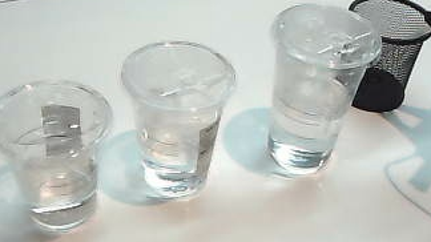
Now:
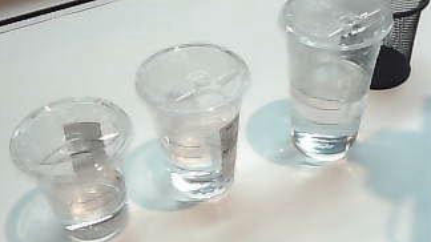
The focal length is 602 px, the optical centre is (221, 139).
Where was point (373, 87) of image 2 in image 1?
[355, 107]
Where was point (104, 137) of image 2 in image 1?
[82, 124]
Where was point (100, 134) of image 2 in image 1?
[78, 121]
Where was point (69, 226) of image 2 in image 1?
[36, 209]
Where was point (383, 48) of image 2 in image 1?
[370, 71]
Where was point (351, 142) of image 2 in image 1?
[326, 159]
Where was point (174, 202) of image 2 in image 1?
[144, 197]
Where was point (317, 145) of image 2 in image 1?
[292, 157]
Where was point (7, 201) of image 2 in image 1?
out of view
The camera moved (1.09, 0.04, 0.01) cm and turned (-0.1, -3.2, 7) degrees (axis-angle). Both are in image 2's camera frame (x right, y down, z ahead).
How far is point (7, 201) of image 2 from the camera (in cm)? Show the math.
Same point in image 1: out of view, so can't triangulate
Estimated depth ≈ 58.0 cm
